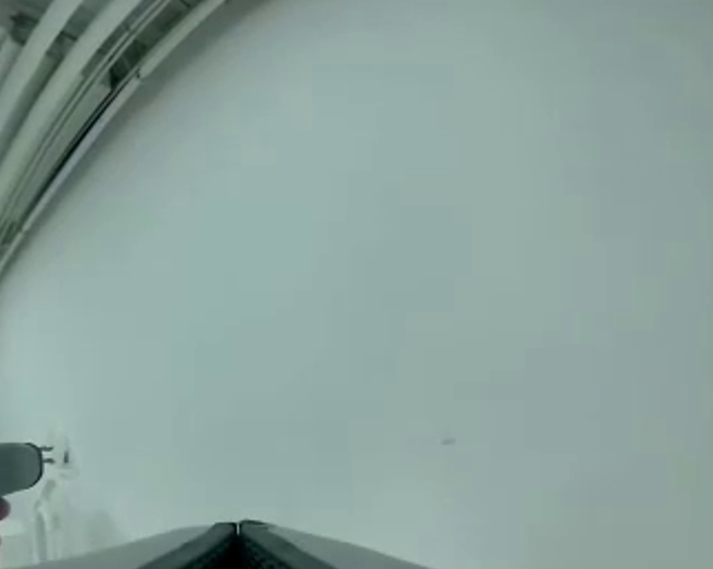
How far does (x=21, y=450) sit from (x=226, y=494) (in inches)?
33.82

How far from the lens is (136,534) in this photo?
828 millimetres

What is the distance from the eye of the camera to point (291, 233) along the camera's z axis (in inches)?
33.70

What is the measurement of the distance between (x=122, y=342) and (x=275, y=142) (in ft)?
2.918

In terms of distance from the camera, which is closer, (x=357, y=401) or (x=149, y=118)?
(x=357, y=401)

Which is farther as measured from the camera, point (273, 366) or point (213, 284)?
point (213, 284)

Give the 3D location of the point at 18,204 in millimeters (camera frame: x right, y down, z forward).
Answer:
(-2065, -645, 1445)

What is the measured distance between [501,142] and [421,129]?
0.177 meters

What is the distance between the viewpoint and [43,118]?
40.69 inches

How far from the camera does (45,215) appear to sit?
1.542 meters

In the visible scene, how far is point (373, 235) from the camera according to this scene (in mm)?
781

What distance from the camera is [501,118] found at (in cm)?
74.0

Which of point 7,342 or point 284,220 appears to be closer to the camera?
point 284,220

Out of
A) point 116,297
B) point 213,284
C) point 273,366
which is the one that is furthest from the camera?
point 116,297

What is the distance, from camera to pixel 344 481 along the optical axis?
0.673 metres

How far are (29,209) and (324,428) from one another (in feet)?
7.572

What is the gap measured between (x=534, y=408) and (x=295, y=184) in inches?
29.14

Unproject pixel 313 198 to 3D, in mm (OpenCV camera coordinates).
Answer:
(-102, -219, 854)

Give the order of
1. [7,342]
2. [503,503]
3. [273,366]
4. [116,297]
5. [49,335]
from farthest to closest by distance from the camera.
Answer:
[7,342], [49,335], [116,297], [273,366], [503,503]

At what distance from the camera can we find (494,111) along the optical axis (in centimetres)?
74.7

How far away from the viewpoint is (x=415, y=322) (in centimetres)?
71.0

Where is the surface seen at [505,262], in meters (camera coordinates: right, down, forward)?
(0.292, -0.048, 0.680)

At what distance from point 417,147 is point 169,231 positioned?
0.811 meters
